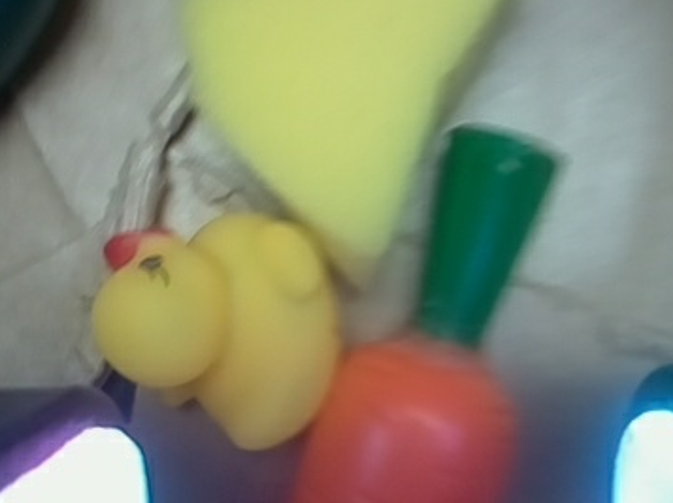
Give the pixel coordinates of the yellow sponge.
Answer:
(362, 4)

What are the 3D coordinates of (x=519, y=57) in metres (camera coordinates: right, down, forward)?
(0.031, -0.032, 0.101)

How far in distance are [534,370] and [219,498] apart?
5.5 cm

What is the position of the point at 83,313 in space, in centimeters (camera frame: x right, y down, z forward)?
(-4.2, 1.1, 10.5)

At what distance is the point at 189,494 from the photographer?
10.4cm

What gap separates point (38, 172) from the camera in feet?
0.350

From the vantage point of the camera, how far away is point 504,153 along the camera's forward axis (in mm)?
93

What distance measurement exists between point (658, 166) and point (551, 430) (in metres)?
0.047

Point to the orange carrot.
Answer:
[400, 475]

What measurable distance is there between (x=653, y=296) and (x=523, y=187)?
0.030 m

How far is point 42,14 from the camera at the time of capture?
0.310 feet

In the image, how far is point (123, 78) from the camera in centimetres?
10.6

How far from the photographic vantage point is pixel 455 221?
0.314ft

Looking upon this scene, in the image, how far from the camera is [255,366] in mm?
87

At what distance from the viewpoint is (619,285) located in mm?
100
